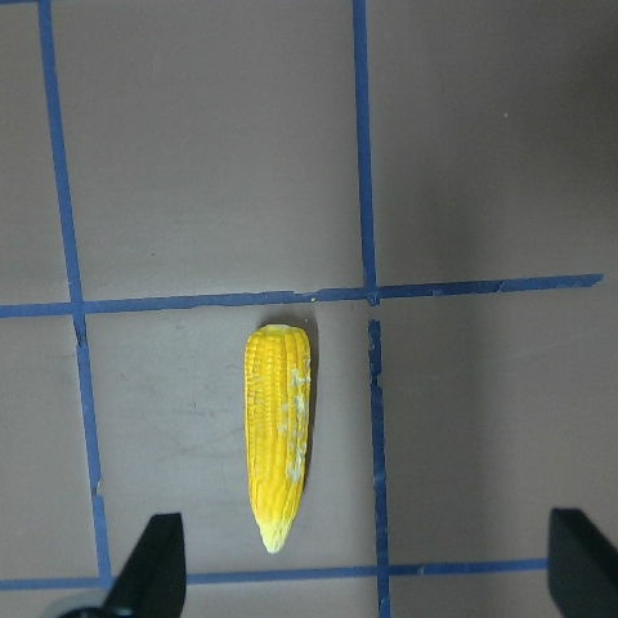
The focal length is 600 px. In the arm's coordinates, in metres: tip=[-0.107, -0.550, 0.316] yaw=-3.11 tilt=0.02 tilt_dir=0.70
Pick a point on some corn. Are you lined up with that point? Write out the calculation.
Corn: at (278, 357)
Where the gripper would land: (336, 334)
Gap right in the image ≈ -0.044 m
Gap up in the image ≈ -0.011 m
Image right, in the arm's axes = (cos(yaw), sin(yaw)) = (cos(-3.11), sin(-3.11)) = (-1.000, -0.032)
Image up, in the arm's axes = (-sin(yaw), cos(yaw)) = (0.032, -1.000)
Move = gap right · image right + gap up · image up = -0.044 · (-1.000, -0.032) + (-0.011) · (0.032, -1.000) = (0.044, 0.012) m
Goal = tip + move = (-0.107, -0.550) + (0.044, 0.012) = (-0.063, -0.538) m
Distance to move = √(0.044² + 0.012²) = 0.046 m
Lined up (within 0.02 m)? 0.046 ≥ 0.02, so no
